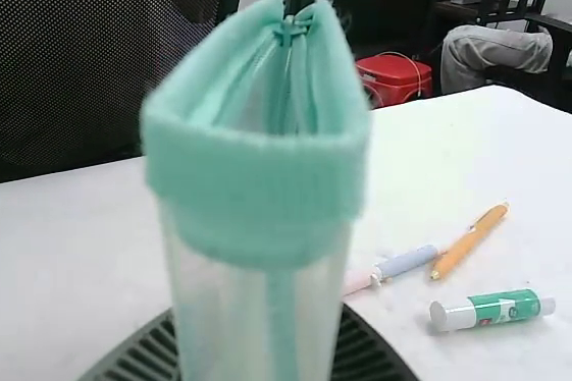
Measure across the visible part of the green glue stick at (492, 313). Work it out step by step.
Real size ≈ 2.0 cm
Edges: (490, 294), (494, 324)
Size in pixels = √((494 − 490)² + (324 − 294)²) = 30 px
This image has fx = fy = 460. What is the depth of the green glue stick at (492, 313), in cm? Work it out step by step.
Depth = focal length × real size ÷ size in pixels = 460 × 2.0 ÷ 30 = 30.7 cm
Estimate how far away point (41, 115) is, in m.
0.585
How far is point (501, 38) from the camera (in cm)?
145.6
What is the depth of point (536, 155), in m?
0.517
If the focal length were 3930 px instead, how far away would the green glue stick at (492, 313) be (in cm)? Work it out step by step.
Depth = focal length × real size ÷ size in pixels = 3930 × 2.0 ÷ 30 = 262.0 cm
